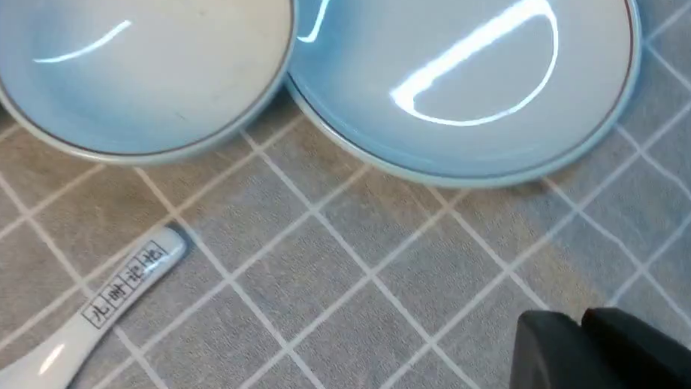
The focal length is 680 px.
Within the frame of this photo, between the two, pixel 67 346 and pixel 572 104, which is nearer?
pixel 67 346

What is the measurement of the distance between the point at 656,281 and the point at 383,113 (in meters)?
0.145

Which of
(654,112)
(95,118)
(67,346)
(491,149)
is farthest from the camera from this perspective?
(654,112)

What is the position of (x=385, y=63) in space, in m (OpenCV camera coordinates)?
(0.019, -0.062, 0.321)

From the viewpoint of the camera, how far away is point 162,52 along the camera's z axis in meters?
0.316

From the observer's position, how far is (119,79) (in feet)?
1.011

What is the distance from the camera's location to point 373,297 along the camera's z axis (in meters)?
0.295

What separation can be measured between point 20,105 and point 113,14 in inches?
3.03

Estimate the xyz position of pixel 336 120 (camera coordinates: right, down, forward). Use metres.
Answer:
(-0.004, -0.033, 0.299)

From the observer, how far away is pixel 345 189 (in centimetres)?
30.8

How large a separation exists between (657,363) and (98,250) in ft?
0.779

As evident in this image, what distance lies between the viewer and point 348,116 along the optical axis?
303 millimetres

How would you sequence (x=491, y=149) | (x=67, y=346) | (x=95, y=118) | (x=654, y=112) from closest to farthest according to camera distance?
1. (x=67, y=346)
2. (x=95, y=118)
3. (x=491, y=149)
4. (x=654, y=112)

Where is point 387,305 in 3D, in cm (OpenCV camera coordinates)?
(1.8, 4.8, 29.5)

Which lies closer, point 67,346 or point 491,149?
point 67,346

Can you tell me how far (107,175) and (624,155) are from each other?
0.792 ft

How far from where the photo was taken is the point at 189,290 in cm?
28.4

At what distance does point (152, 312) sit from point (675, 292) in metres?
0.232

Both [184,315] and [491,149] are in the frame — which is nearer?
[184,315]

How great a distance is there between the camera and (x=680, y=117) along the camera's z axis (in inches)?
13.62

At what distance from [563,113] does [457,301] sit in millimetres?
102

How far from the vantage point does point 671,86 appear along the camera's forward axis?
0.351 metres

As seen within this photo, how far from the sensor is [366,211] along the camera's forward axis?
307 mm
